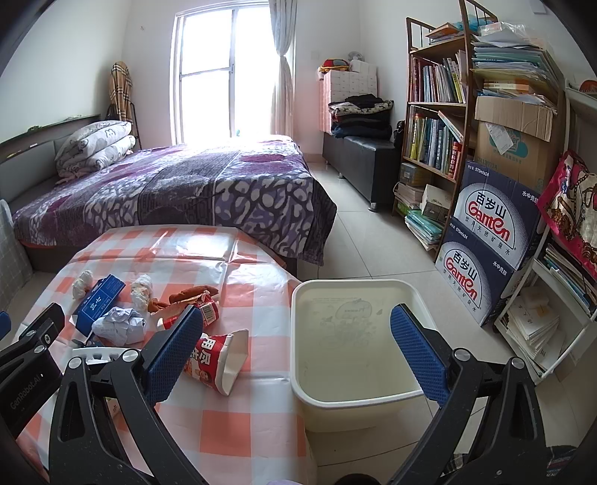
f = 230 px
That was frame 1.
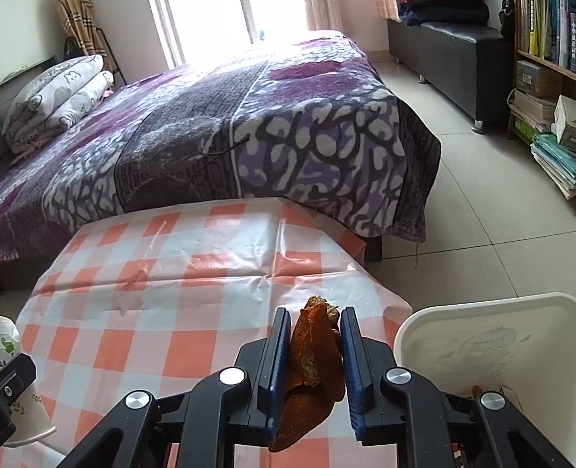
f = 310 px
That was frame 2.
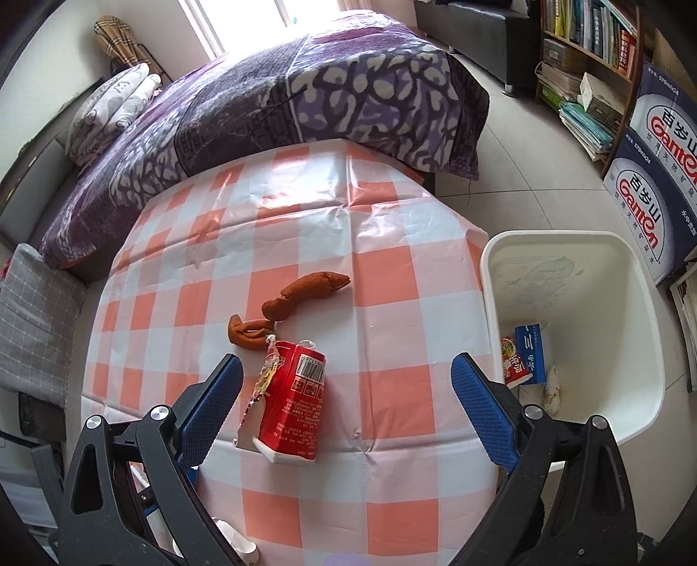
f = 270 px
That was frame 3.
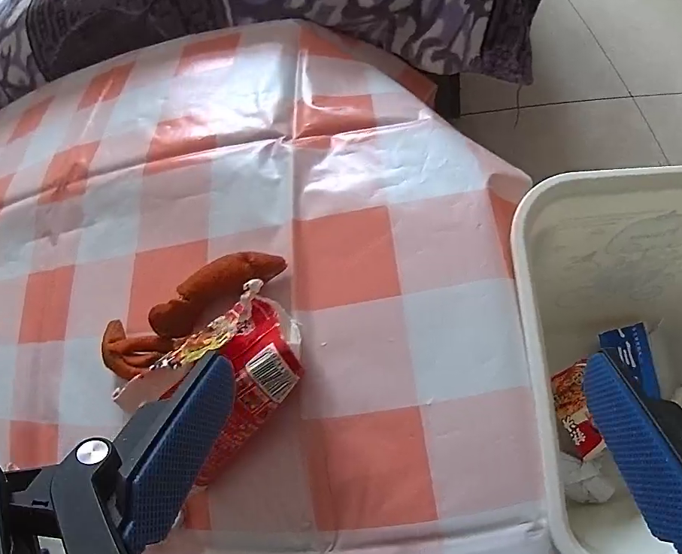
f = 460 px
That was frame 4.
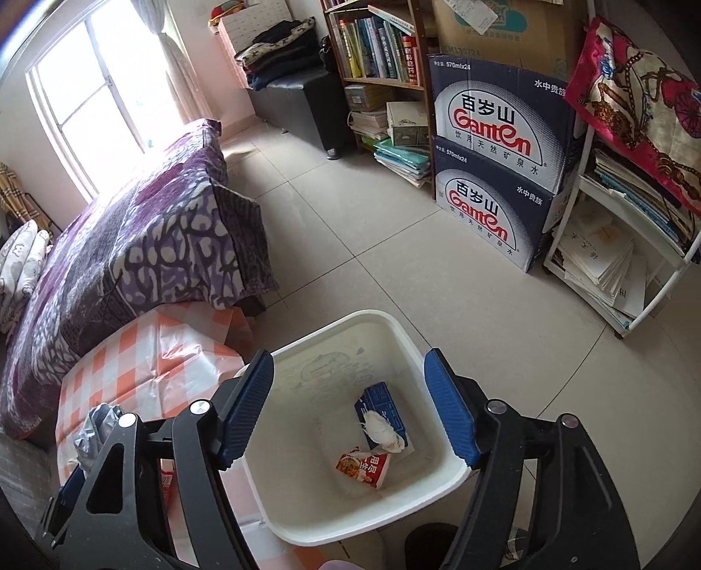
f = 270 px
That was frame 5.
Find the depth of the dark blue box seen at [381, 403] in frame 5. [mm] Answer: 440mm
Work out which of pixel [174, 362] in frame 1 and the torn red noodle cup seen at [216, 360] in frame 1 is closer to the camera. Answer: pixel [174, 362] in frame 1
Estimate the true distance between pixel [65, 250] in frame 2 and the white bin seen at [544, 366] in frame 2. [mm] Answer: 824mm
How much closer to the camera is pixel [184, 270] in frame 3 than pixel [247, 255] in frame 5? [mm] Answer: 186mm
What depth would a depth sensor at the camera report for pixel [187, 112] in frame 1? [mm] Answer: 2180mm
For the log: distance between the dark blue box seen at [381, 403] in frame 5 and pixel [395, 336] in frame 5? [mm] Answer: 204mm
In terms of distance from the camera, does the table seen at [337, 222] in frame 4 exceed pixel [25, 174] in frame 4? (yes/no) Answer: no
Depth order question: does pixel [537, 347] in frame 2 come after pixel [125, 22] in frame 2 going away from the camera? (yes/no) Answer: no
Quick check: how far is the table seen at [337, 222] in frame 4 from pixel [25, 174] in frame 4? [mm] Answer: 308mm
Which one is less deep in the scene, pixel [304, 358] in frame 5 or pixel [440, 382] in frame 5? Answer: pixel [440, 382] in frame 5
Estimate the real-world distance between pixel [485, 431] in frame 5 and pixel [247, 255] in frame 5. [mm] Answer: 500mm
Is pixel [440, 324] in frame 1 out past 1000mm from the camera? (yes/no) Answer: no
